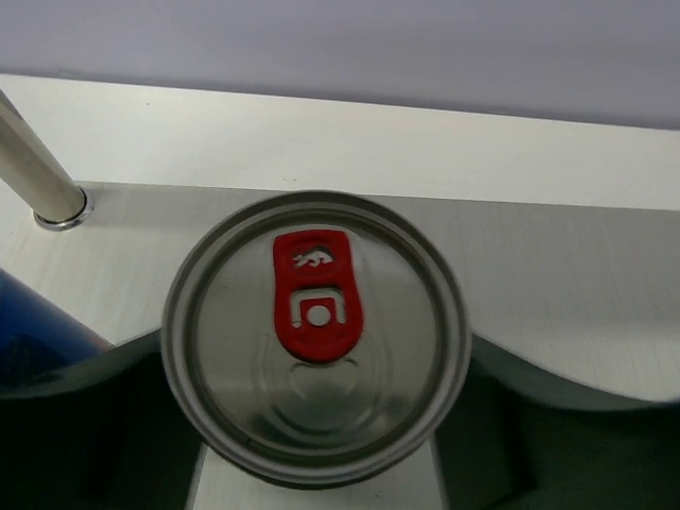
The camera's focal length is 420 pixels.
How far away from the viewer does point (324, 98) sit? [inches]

14.7 inches

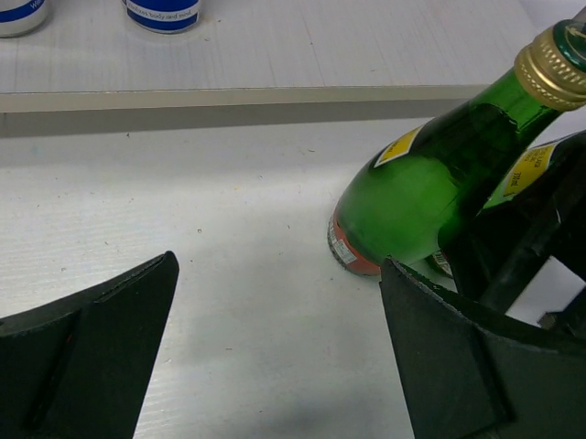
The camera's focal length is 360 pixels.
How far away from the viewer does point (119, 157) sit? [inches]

10.3 inches

